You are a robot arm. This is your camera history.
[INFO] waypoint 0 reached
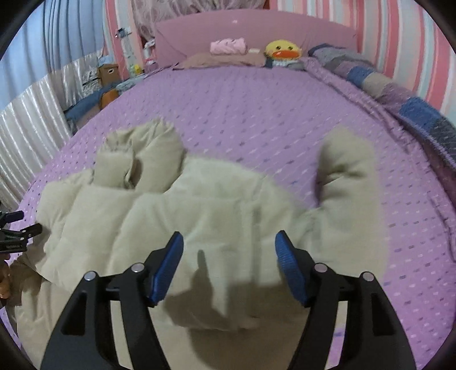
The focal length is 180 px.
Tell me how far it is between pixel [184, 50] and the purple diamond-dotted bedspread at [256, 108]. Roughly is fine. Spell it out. one hundred thirty-eight centimetres
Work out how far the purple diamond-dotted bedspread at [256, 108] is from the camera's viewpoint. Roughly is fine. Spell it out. fifty-two centimetres
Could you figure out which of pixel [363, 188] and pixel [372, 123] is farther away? pixel [372, 123]
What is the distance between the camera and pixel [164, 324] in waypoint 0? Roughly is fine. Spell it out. twelve centimetres
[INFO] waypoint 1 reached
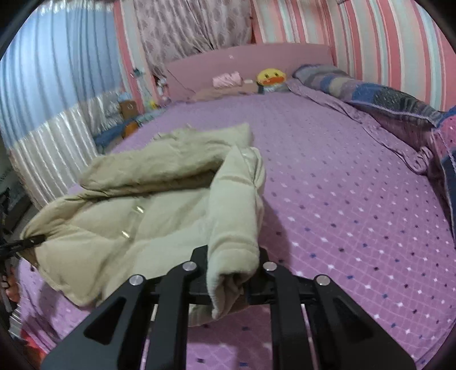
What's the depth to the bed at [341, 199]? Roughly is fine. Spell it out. thirty-two centimetres
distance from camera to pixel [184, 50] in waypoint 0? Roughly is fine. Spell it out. one hundred twenty-seven centimetres
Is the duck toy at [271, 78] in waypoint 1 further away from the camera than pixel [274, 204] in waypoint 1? yes
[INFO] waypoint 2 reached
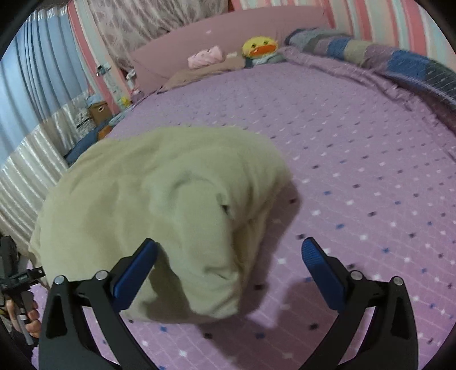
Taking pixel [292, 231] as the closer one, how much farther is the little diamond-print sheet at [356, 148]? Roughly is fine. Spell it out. six centimetres
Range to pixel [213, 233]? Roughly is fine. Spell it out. eleven centimetres
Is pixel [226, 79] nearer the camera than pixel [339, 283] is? no
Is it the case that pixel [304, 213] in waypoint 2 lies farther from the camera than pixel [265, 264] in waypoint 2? yes
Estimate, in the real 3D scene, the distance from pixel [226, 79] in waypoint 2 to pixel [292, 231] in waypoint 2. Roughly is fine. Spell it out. ninety-four centimetres
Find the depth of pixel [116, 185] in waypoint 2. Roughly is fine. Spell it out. sixteen centimetres
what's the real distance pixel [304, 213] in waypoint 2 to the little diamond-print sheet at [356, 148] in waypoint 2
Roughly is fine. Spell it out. seventeen centimetres
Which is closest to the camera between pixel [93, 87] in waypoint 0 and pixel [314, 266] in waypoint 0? pixel [314, 266] in waypoint 0
